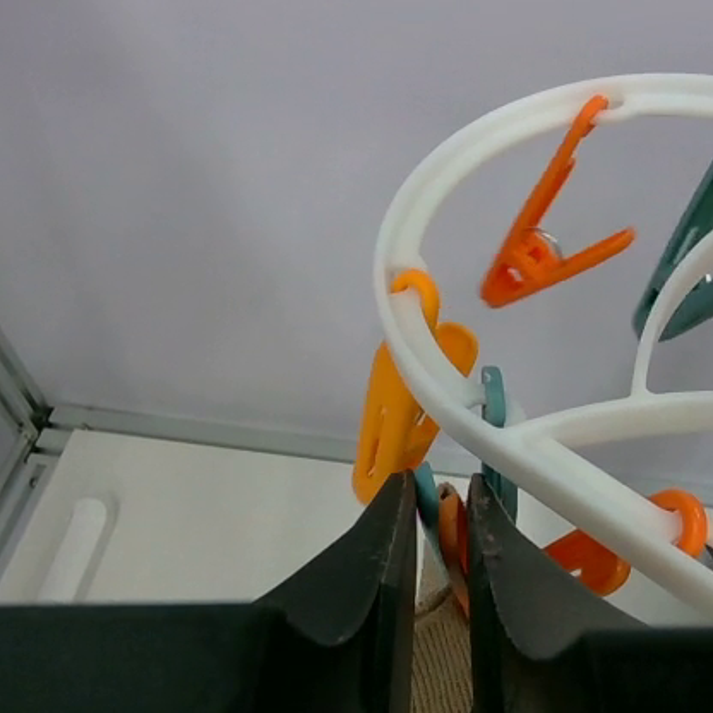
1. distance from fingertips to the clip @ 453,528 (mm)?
16 mm.
